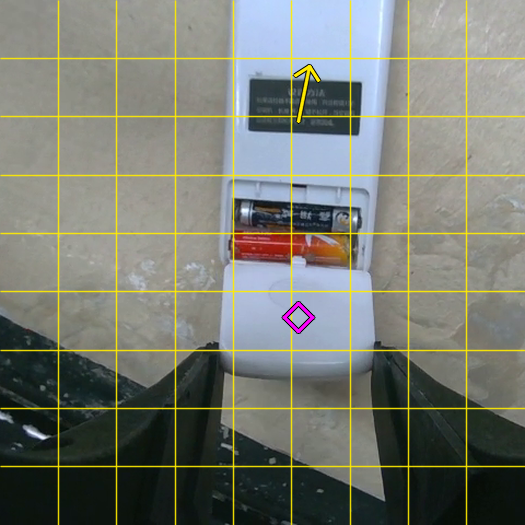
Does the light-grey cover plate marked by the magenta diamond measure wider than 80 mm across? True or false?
false
